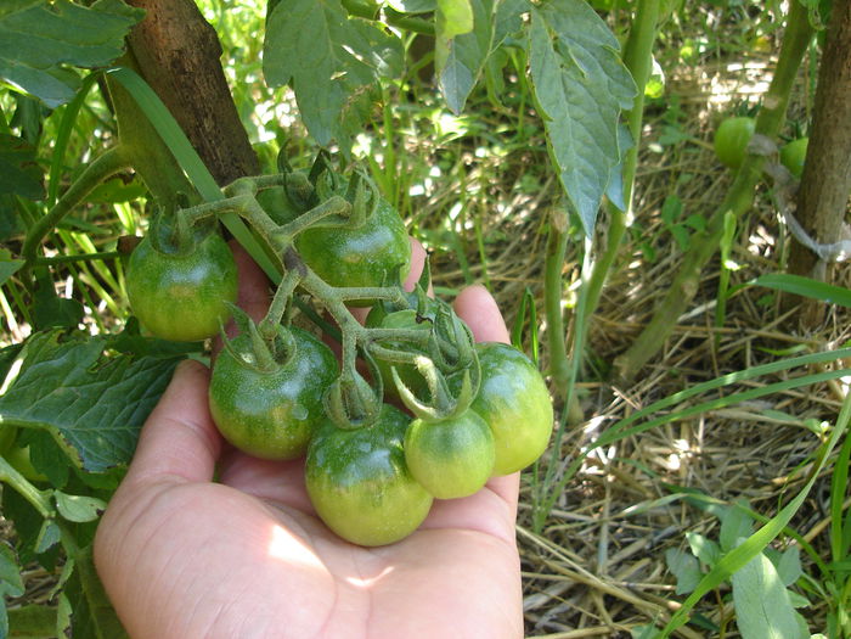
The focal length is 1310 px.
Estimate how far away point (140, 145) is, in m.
0.319
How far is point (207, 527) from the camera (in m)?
0.282
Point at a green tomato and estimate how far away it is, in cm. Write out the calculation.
Pixel: (365, 481)
Edge pixels: (328, 419), (392, 542)
Span in the image = √((392 - 328)² + (542 - 419)²) = 139 px
Physical span ≈ 3.0 cm
Distance from the camera = focal length × physical span / span in the image = 1310 × 3.0 / 139 = 28.3 cm
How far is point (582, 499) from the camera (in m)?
0.420
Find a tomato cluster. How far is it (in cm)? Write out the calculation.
Pixel: (327, 398)
Edge pixels: (174, 226), (495, 475)
Span in the image = √((495 - 174)² + (475 - 226)²) = 406 px
Physical span ≈ 9.0 cm
Distance from the camera = focal length × physical span / span in the image = 1310 × 9.0 / 406 = 29.0 cm
